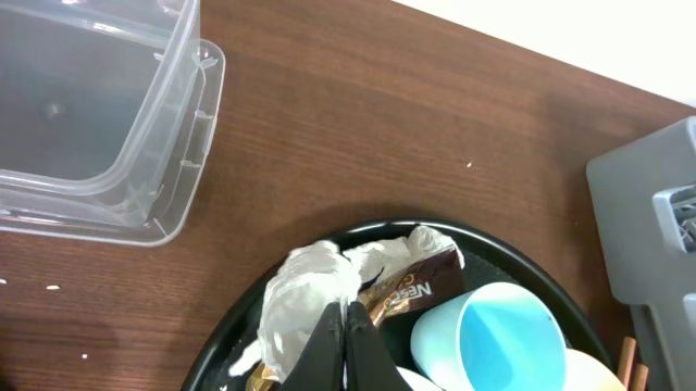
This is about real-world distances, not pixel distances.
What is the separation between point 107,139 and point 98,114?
2.4 cm

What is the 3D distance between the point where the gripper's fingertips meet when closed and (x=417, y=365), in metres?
0.203

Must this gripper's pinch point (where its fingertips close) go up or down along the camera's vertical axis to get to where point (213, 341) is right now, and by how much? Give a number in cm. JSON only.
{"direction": "down", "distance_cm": 6.0}

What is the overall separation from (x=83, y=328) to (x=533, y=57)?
55.9cm

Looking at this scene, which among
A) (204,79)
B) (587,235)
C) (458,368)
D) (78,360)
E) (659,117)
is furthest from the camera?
(659,117)

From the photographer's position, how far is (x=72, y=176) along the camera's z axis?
0.257m

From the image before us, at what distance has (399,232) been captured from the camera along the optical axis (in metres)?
0.297

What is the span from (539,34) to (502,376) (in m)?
0.421

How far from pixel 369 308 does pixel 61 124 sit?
10.70 inches

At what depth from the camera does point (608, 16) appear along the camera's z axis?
0.421 metres

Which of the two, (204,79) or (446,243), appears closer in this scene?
(446,243)

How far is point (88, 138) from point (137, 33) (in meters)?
0.107

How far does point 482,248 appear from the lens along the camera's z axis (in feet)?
1.035

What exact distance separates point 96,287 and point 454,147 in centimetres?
33.2

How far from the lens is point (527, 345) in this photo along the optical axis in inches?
9.13

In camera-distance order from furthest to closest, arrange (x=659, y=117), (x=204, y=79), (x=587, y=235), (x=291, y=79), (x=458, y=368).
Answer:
(x=659, y=117) > (x=587, y=235) > (x=291, y=79) > (x=204, y=79) > (x=458, y=368)

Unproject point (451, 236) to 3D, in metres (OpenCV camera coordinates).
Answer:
(0.091, 0.035, 0.311)

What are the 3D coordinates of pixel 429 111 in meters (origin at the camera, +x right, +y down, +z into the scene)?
(0.086, -0.092, 0.381)

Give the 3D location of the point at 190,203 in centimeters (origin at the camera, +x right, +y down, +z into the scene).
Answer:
(-12.0, 0.6, 26.8)

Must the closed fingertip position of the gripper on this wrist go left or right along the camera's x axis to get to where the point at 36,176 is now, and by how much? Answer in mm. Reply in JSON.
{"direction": "left", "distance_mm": 141}

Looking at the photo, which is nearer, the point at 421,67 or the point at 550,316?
the point at 550,316

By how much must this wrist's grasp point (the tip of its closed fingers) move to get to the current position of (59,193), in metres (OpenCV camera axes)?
(-0.139, -0.035, 0.073)

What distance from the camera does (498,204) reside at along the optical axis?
360mm

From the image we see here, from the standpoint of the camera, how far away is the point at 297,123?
328 mm

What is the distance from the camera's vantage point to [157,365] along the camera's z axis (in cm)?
22.8

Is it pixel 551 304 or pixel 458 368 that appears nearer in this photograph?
pixel 458 368

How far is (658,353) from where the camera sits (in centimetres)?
30.6
